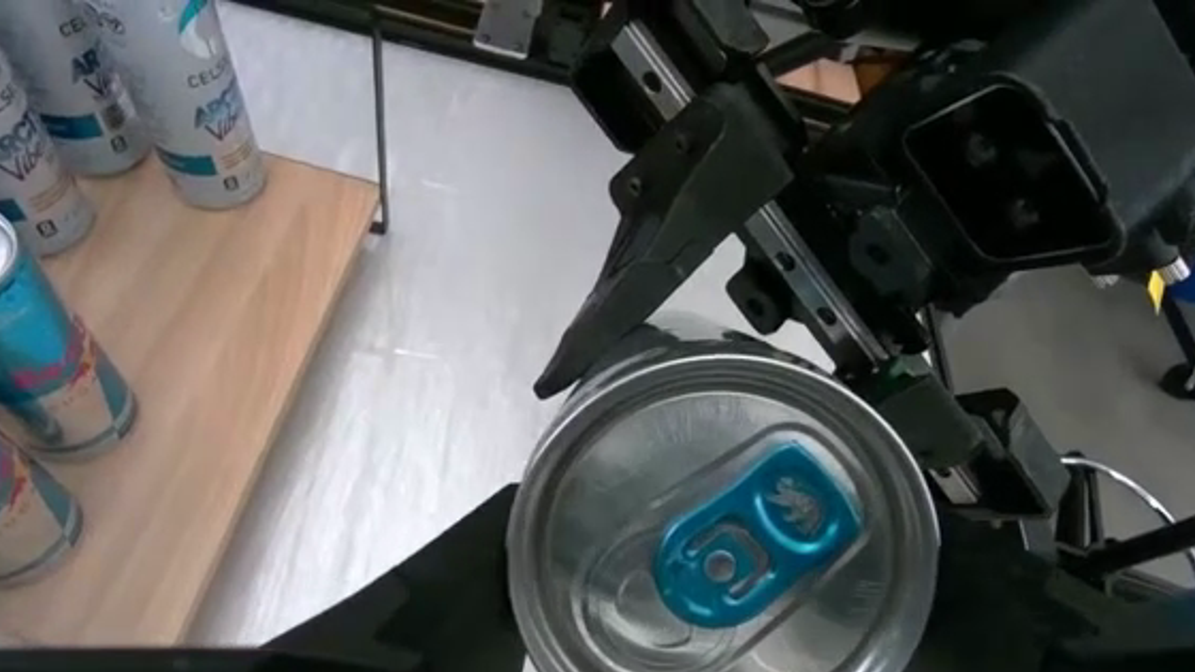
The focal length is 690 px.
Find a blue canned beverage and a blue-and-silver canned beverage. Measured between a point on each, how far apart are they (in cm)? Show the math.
Blue canned beverage: pixel (3, 510), depth: about 27.4 cm
Blue-and-silver canned beverage: pixel (158, 33), depth: about 33.5 cm
Difference across the image: about 22.5 cm
Depth difference = 33.5 - 27.4 = 6.1 cm
Straight-line distance = sqrt(difference across the image^2 + depth difference^2) = sqrt(22.5^2 + 6.1^2) = 23.3 cm
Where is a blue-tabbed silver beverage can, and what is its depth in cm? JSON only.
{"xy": [50, 41], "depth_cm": 35.9}
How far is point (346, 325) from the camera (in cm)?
48.0
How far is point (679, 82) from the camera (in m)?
0.188
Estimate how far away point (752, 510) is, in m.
0.087
